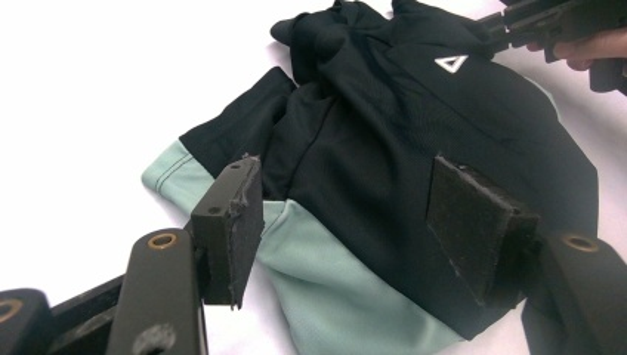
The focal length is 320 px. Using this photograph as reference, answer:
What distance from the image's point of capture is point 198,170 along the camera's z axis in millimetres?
176

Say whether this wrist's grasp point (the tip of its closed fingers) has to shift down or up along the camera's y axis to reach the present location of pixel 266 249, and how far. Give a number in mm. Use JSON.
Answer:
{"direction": "down", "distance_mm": 28}

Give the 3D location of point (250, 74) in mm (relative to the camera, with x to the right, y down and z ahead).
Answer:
(-44, -74, 231)

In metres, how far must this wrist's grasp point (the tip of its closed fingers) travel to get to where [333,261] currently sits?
0.049

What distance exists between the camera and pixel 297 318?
5.85 inches

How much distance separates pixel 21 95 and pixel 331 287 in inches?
7.72

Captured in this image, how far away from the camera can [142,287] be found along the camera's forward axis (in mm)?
57

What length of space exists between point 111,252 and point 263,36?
19.0cm

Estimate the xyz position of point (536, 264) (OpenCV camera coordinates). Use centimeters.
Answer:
(4.7, 1.8, 6.7)

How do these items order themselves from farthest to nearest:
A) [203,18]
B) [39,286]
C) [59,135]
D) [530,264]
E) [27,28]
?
1. [203,18]
2. [27,28]
3. [59,135]
4. [39,286]
5. [530,264]

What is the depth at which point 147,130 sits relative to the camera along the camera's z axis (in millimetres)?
186

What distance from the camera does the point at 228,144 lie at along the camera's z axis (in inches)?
7.37

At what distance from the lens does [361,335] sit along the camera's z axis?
149mm

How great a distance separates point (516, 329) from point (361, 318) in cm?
11.2

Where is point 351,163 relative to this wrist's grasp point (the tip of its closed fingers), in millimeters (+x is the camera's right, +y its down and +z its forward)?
(9, -14, 53)

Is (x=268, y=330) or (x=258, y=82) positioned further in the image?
(x=258, y=82)

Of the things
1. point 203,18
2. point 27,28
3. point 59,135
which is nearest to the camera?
point 59,135

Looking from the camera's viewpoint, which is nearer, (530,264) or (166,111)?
(530,264)

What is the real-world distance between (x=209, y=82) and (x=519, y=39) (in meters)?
0.286

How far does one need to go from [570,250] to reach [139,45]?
0.815 feet

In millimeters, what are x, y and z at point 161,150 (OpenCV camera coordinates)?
(-86, -15, 183)

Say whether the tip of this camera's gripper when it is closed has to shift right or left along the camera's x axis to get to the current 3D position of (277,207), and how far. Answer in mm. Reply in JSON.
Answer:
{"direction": "left", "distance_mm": 28}

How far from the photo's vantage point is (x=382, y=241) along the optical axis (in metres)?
0.152

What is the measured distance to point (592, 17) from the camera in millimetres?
268

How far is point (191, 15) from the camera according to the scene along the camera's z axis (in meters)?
0.242

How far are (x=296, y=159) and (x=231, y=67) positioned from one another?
3.93 inches

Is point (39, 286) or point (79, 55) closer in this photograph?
point (39, 286)
